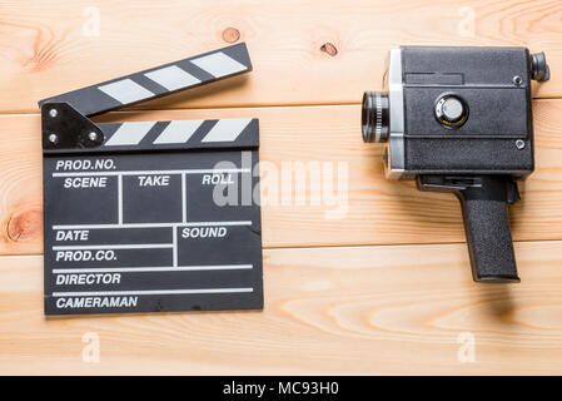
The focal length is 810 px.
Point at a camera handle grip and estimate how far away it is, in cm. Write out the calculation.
Pixel: (483, 221)
Edge pixels: (464, 176), (508, 281)
Size in the image = √((508 - 464)² + (281 - 176)²) = 114 px
Real size ≈ 9.4 cm
Depth = focal length · real size / size in the image = 810 · 9.4 / 114 = 66.8 cm
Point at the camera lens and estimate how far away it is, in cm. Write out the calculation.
Pixel: (374, 117)
Edge pixels: (374, 92), (376, 140)
Size in the image = √((376 - 374)² + (140 - 92)²) = 48 px
Real size ≈ 4.0 cm
Depth = focal length · real size / size in the image = 810 · 4.0 / 48 = 67.5 cm
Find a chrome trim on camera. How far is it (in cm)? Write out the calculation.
Pixel: (396, 119)
Edge pixels: (396, 49), (396, 178)
Size in the image = 178 - 49 = 129 px
Real size ≈ 10.6 cm
Depth = focal length · real size / size in the image = 810 · 10.6 / 129 = 66.6 cm
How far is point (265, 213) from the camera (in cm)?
70.4
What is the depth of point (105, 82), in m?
0.708
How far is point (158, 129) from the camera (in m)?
0.703
